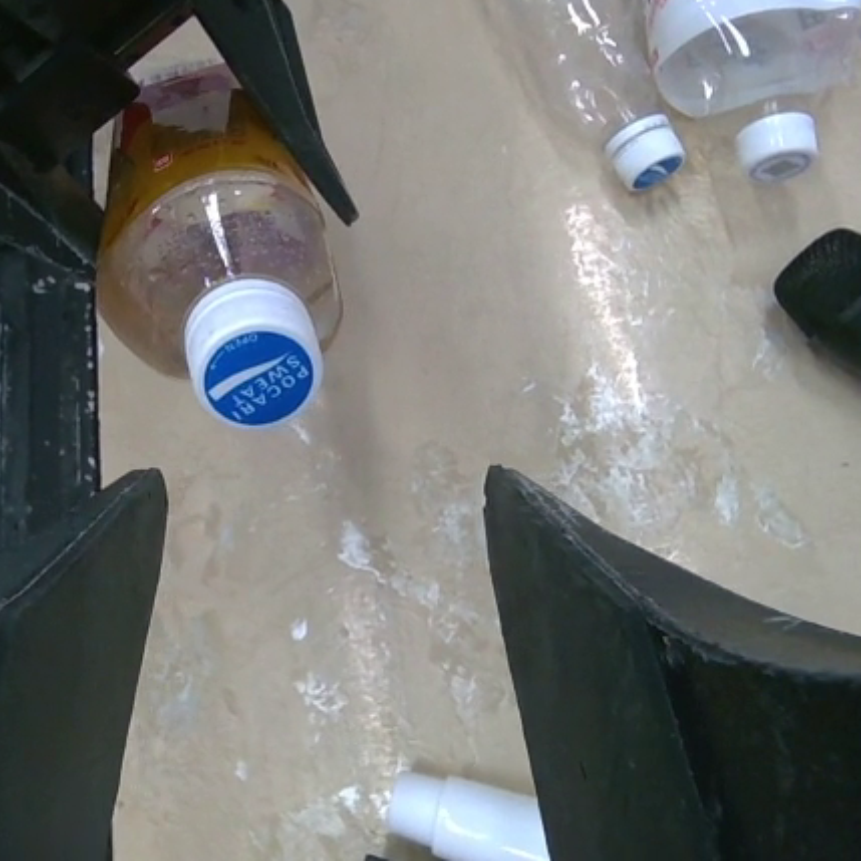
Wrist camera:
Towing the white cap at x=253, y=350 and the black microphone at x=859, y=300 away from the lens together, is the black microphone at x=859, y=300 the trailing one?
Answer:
no
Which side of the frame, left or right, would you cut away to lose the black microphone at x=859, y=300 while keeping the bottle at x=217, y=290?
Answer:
right
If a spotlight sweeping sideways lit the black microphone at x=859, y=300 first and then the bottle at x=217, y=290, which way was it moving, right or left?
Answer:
left
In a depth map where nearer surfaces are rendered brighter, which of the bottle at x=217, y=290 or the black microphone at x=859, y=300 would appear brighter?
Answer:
the bottle
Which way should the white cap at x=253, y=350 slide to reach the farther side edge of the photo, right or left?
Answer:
right
